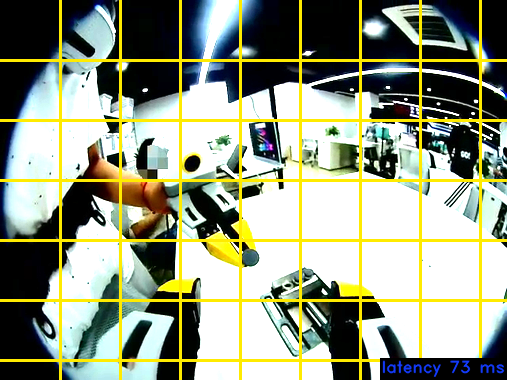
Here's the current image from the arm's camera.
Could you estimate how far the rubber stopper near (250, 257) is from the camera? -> The rubber stopper near (250, 257) sits 164 millimeters from the camera.
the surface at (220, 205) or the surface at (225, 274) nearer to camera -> Measured from the camera, the closer of the surface at (220, 205) and the surface at (225, 274) is the surface at (220, 205).
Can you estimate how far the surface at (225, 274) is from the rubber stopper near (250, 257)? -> Taking depth into account, the rubber stopper near (250, 257) and the surface at (225, 274) are 250 millimeters apart.
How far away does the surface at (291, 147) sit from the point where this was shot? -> In camera coordinates, the surface at (291, 147) has a depth of 4558 millimeters.
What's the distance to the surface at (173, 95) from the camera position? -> The surface at (173, 95) lies at roughly 3175 millimeters from the camera.
